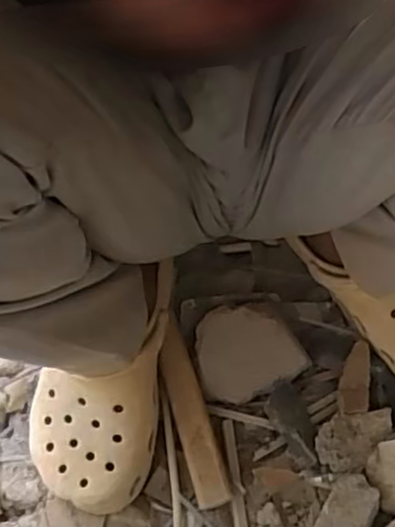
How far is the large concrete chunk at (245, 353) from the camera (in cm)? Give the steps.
Edge pixels: (196, 358), (309, 358)
Actual size: about 10.4 cm
Apparent size = 309 - 196 = 113 px
Focal length: about 650 px
Depth = focal length * actual size / apparent size = 650 * 10.4 / 113 = 59.8 cm
